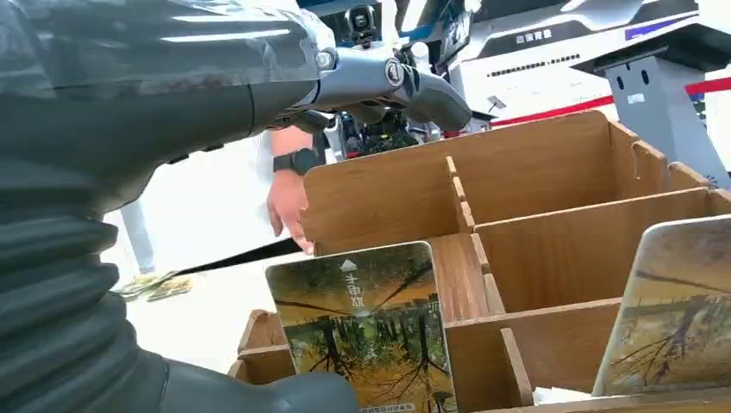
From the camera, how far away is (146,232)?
25.21 inches
